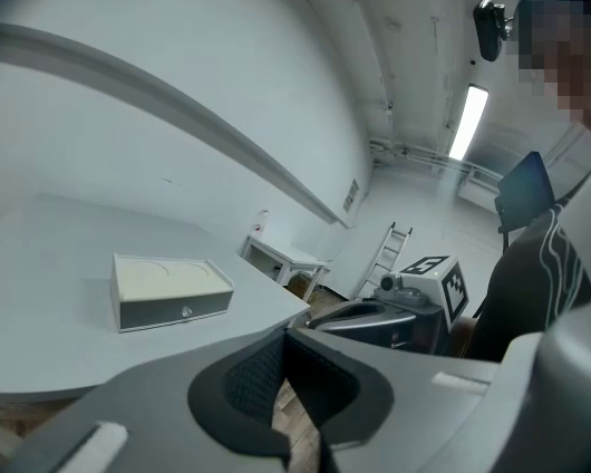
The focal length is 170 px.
Query: For the spot at <401, 245> and the spot at <263, 115>, how much farther from the camera is the first? Roughly is fine.
Result: 1766 mm
Query: What's the front-to-back distance from the spot at <206, 142> to the spot at <328, 263>, relative to the camera? Roughly is fine.
Result: 2499 mm
Query: Depth of the spot at <345, 124> from the viewer? Roughly is fine.
Result: 1996 mm
Query: Depth estimate for the spot at <220, 288>, please. Roughly is fine.
Result: 341 mm
Query: Determine whether the spot at <248, 125> is located at a distance greater than 400 mm from the camera. Return a boolean.
Result: True
Query: Measure how far the spot at <263, 115> and the spot at <220, 288> are from each other. Roughly is fine.
Result: 1294 mm
